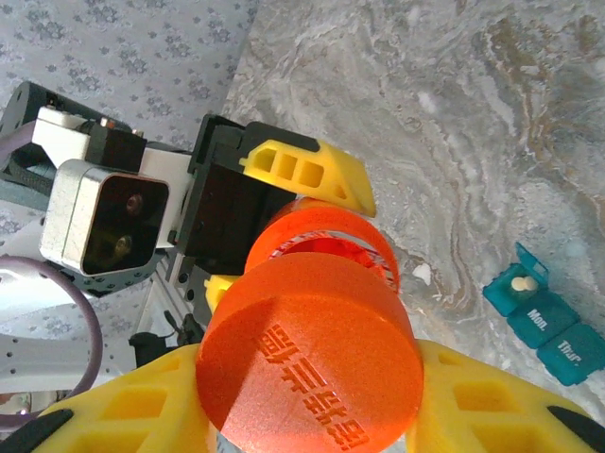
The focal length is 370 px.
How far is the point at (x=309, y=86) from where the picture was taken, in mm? about 533 mm
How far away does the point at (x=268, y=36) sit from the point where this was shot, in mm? about 632 mm
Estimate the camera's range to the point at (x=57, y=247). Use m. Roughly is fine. about 0.14 m
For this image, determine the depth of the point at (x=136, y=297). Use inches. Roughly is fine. about 34 in
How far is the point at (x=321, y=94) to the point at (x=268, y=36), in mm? about 207 mm
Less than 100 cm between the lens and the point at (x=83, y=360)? yes
